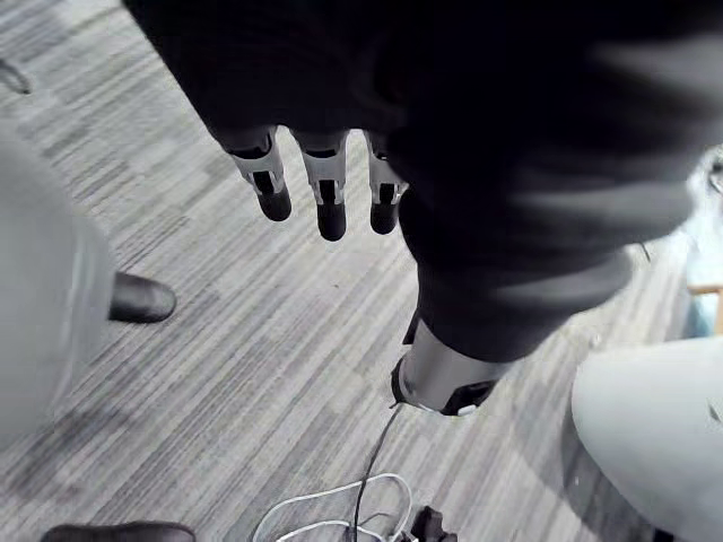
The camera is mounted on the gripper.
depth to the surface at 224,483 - 55.2 cm
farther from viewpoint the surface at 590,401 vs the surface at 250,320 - the surface at 590,401
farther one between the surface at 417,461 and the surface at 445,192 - the surface at 417,461
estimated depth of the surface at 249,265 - 60.9 cm
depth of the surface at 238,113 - 8.4 cm
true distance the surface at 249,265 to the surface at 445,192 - 58.6 cm
